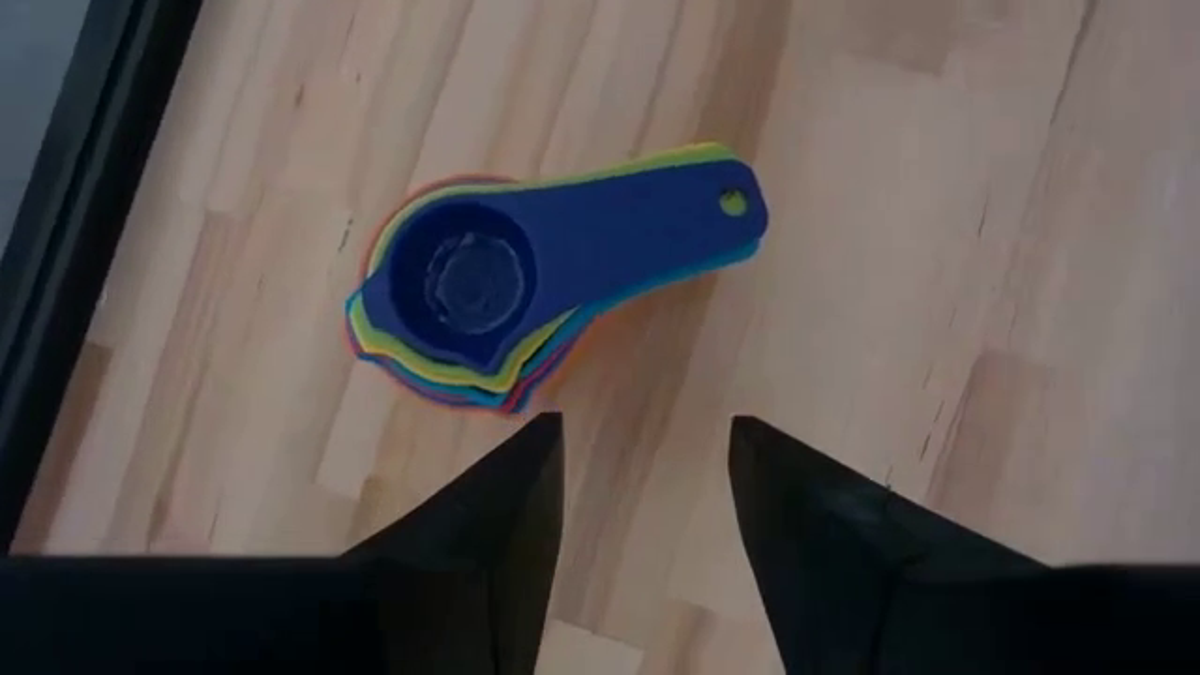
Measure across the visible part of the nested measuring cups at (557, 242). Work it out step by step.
Physical span ≈ 13.6 cm
Edge pixels: (376, 364), (706, 142)
Span in the image = √((706 − 376)² + (364 − 142)²) = 398 px
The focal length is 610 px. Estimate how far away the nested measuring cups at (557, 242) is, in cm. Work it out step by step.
Depth = focal length × physical span ÷ span in the image = 610 × 13.6 ÷ 398 = 20.8 cm
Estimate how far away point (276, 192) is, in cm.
28.2
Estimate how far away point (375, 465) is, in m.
0.269
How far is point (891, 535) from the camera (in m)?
0.065
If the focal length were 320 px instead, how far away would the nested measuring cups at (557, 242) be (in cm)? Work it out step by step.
Depth = focal length × physical span ÷ span in the image = 320 × 13.6 ÷ 398 = 10.9 cm
